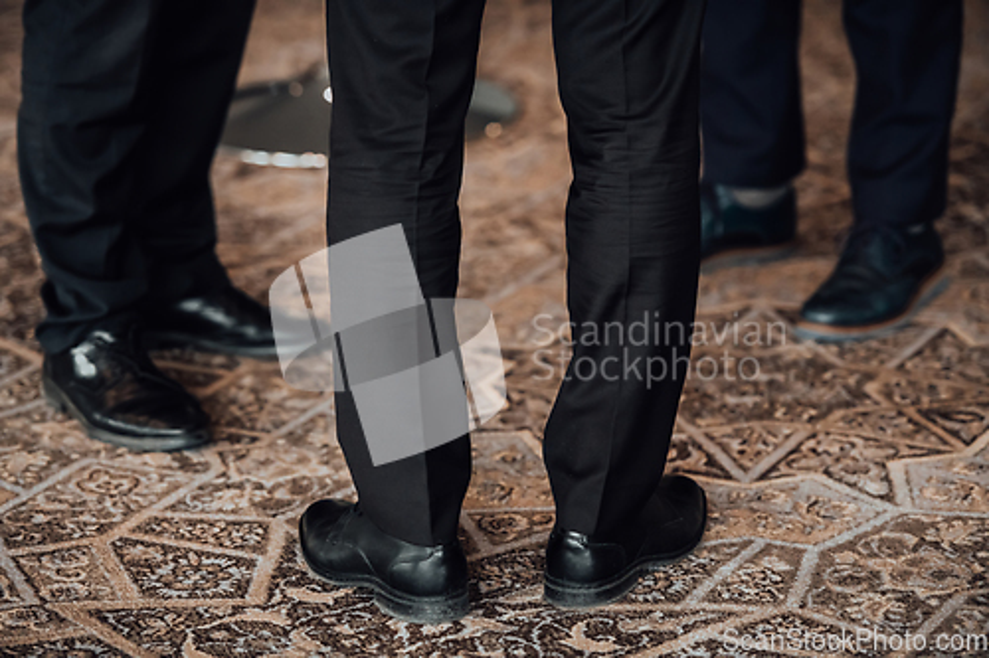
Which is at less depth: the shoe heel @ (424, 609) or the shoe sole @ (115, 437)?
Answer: The shoe heel.
